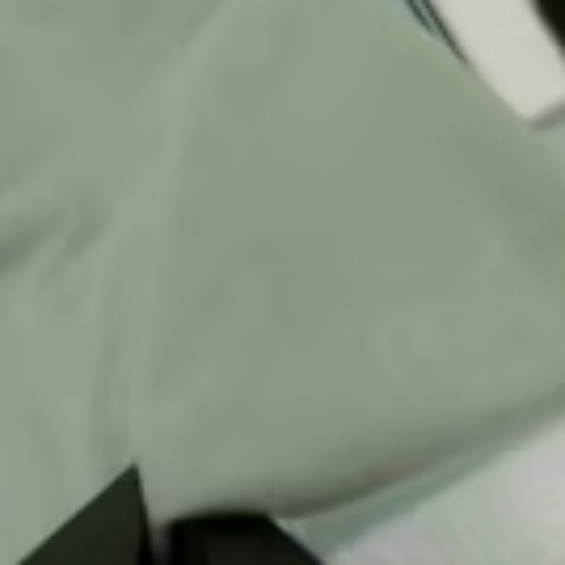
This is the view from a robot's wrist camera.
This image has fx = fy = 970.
Give me the direct distance from the spot at pixel (537, 474) to the spot at pixel (444, 558). [centimetres] Tell me briefly. Around 4.9 centimeters.
How far apart, point to point, are the spot at pixel (465, 541) and the spot at pixel (529, 529) in centimetres? Tell me briefly. Roughly 2.4 centimeters.
Please give distance of the spot at pixel (524, 520) from the spot at pixel (529, 554). [centimetres] Tell me briefly. 1.3 centimeters or so.
Check whether the distance from the camera to the spot at pixel (529, 554) is below 80 centimeters. yes
distance from camera to the spot at pixel (537, 474) in centimetres? Tell me briefly. Roughly 38.9 centimeters from the viewpoint.
Taking 80 centimeters as the threshold, is the spot at pixel (524, 520) beyond it from the camera? no
What is the distance between the camera and the spot at pixel (503, 23) in centimetres? Tell me briefly. Roughly 38.0 centimeters from the viewpoint.
Estimate how far from the lens the spot at pixel (465, 541) is. [centimetres] Tell me briefly. Approximately 38.9 centimeters.
